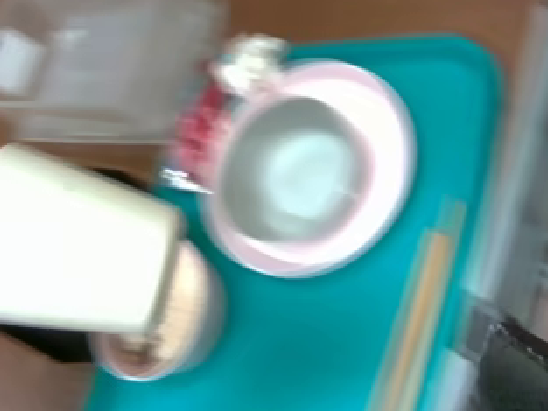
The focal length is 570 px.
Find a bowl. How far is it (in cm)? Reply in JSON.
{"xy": [291, 170], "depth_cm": 48.5}
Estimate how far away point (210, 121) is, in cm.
54.5
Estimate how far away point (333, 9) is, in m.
0.541
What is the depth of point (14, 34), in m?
0.769
